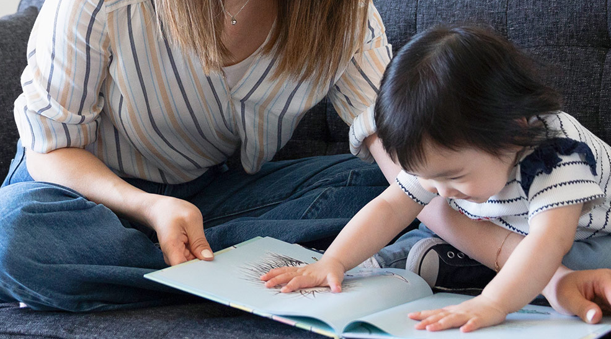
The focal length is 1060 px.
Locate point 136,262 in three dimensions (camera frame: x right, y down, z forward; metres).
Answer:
(-0.20, 0.11, 1.22)

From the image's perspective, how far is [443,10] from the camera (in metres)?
1.62

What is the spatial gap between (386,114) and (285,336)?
0.85 ft

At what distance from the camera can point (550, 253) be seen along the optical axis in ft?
3.49

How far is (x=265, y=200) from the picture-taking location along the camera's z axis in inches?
58.1

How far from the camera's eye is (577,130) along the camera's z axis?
3.94 feet

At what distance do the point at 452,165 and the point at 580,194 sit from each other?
14 centimetres

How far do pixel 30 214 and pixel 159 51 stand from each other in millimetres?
296

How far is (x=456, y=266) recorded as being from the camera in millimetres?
1310

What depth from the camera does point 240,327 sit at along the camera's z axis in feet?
3.53

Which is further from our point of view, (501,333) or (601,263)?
(601,263)

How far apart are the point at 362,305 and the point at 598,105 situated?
602 millimetres

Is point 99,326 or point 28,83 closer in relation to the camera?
point 99,326

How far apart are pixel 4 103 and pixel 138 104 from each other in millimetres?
437

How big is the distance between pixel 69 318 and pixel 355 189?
47 cm

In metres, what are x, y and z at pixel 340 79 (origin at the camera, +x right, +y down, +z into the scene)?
(0.05, -0.12, 1.45)

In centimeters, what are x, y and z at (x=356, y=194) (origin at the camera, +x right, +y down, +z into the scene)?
(7, 3, 145)

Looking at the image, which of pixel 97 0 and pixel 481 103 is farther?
pixel 97 0

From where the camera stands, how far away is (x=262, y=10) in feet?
4.69

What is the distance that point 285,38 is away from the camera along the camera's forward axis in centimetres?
139

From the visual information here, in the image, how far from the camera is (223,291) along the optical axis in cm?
106
